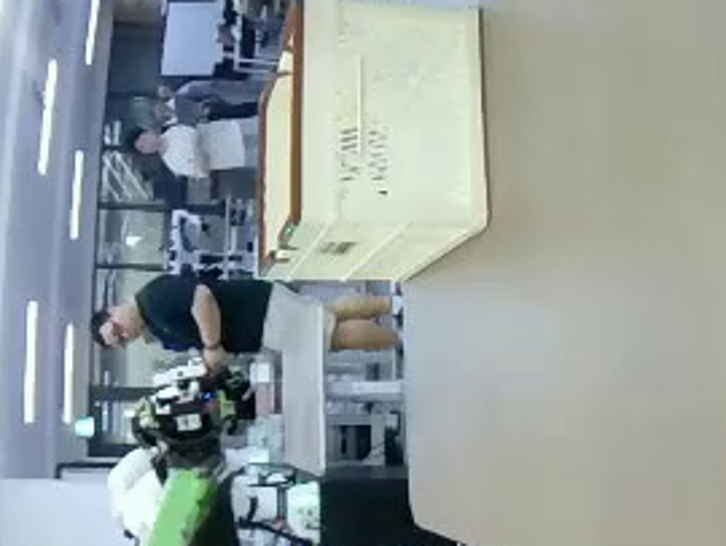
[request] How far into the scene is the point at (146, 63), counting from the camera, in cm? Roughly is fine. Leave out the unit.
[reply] 541
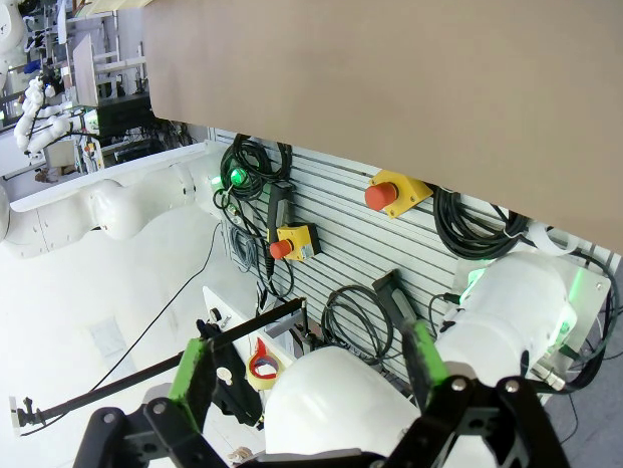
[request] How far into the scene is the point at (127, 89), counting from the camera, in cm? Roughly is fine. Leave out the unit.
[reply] 382
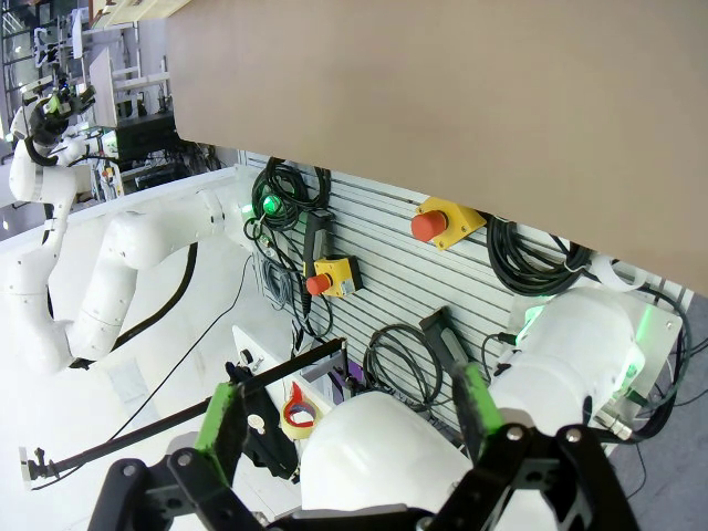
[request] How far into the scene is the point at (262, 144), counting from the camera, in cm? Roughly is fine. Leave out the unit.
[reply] 67
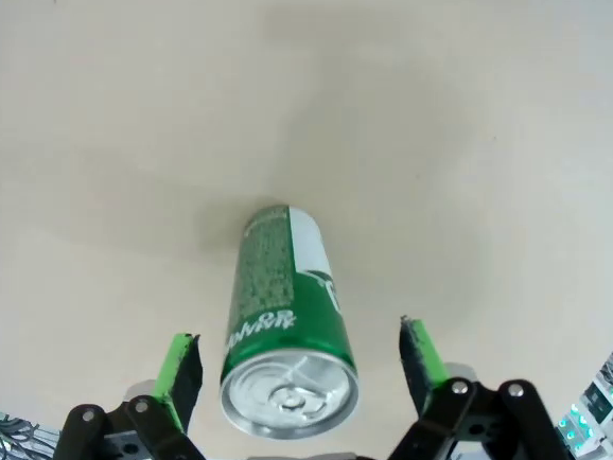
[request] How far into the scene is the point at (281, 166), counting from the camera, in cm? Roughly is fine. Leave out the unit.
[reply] 23
